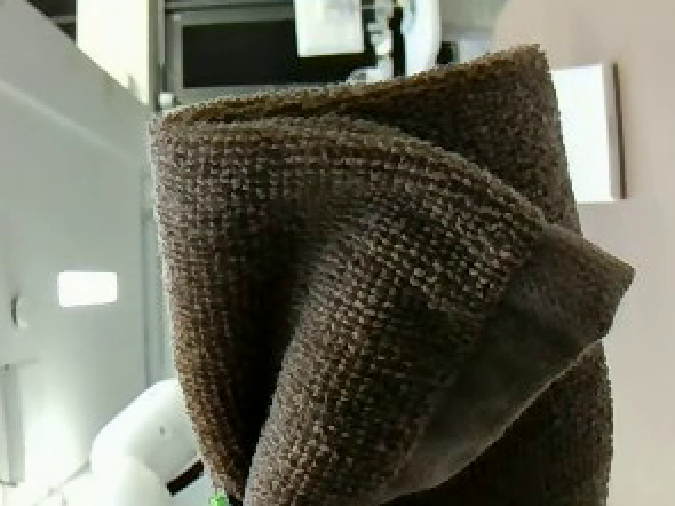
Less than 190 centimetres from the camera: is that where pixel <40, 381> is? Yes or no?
no

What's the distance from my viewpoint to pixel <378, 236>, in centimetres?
11.6 centimetres

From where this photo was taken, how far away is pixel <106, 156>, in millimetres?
5204 millimetres

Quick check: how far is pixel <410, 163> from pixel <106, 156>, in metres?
5.336 metres

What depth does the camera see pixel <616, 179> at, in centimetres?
62.6 centimetres

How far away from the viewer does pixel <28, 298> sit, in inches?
149.4 inches

